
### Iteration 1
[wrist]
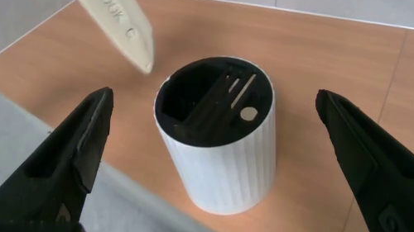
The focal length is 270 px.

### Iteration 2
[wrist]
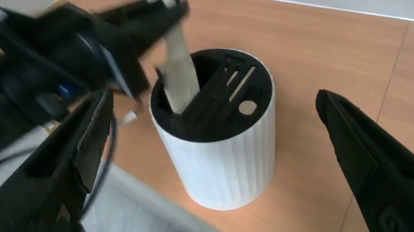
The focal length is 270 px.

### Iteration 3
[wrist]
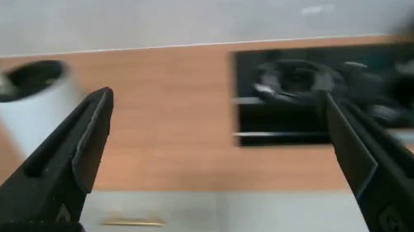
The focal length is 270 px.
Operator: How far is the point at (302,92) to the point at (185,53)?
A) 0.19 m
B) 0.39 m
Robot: B)
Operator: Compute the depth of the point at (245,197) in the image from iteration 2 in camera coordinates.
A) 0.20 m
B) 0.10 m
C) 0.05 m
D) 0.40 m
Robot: D)
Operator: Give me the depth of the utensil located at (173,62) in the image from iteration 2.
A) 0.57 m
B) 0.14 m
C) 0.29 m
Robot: C)
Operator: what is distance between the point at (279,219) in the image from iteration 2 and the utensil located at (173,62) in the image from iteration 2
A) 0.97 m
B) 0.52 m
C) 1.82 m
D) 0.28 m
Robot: D)
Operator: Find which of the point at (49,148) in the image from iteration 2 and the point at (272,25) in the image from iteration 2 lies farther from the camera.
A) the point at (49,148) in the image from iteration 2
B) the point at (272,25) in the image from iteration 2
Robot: B)
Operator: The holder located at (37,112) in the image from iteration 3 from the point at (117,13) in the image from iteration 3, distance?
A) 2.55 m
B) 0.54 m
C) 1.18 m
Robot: B)
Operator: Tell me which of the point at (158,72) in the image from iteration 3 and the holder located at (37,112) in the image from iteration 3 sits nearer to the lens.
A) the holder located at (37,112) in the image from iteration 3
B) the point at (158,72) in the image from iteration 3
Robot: A)
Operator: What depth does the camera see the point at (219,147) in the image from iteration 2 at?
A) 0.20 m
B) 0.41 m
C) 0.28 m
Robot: C)
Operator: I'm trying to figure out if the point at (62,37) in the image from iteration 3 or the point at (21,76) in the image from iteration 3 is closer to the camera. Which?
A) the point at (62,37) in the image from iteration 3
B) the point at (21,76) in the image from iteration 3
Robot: B)
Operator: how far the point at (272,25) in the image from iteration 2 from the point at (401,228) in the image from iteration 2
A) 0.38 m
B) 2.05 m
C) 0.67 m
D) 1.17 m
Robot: C)
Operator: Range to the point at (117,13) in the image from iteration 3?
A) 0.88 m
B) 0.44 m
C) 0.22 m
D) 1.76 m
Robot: A)
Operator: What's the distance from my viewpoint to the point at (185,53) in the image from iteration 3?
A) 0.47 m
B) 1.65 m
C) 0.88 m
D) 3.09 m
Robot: C)
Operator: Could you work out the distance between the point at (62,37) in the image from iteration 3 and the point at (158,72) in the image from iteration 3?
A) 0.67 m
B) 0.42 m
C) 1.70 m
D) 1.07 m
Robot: B)
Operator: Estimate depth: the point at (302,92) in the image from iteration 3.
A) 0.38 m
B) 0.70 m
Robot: B)
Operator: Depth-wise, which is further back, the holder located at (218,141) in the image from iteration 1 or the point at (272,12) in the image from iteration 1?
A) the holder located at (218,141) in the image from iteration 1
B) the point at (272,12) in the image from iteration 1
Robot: B)
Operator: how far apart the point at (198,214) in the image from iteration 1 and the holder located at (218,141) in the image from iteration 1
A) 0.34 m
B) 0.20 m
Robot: B)
